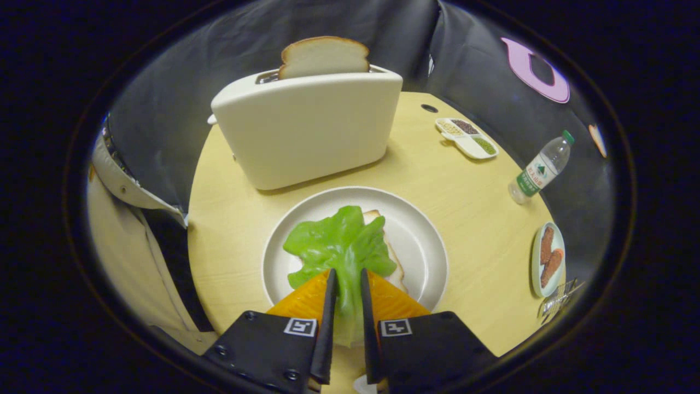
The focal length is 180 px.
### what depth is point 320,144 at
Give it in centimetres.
Approx. 18.5 centimetres

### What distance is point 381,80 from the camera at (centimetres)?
Approx. 13.2 centimetres

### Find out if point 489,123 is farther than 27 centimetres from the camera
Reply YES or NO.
YES

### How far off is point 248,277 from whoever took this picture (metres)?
Approx. 0.170 metres

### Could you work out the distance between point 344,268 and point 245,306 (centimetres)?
Approx. 15.0 centimetres

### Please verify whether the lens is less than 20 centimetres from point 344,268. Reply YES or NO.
YES

